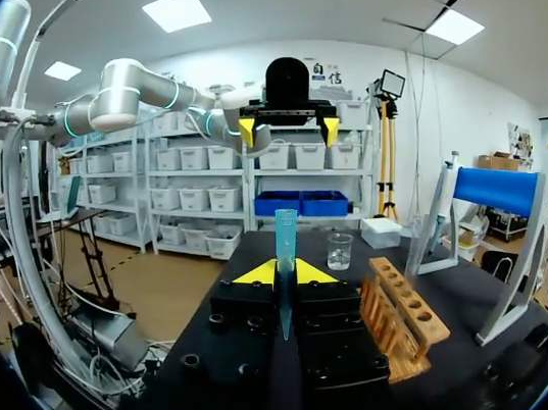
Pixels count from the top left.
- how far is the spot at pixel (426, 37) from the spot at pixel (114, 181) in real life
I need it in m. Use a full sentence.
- The estimated distance from the spot at pixel (426, 37) to the spot at pixel (114, 181) is 4.80 m.
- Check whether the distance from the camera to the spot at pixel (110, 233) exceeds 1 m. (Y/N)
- Y
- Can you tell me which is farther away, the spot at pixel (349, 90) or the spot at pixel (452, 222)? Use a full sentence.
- Ranking the spot at pixel (349, 90) and the spot at pixel (452, 222) by depth, the farther comes out as the spot at pixel (349, 90).
